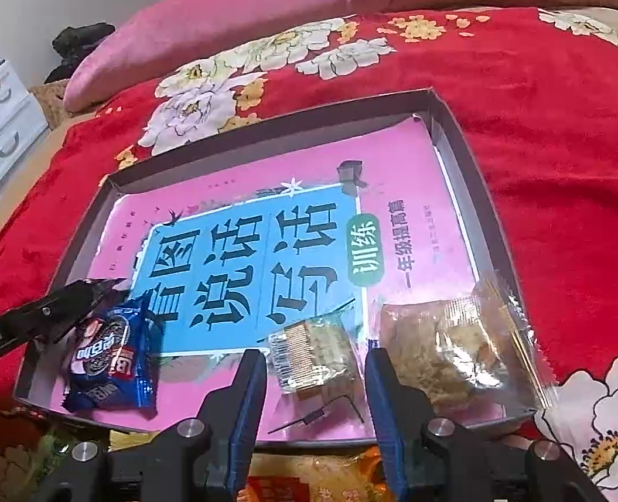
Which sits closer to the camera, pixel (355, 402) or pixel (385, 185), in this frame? Pixel (355, 402).
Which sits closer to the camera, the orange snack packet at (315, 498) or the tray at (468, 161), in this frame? The orange snack packet.
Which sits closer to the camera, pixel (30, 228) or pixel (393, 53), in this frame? Pixel (393, 53).
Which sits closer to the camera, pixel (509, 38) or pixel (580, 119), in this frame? Pixel (580, 119).
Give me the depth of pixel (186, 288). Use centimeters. Around 22.4 cm.
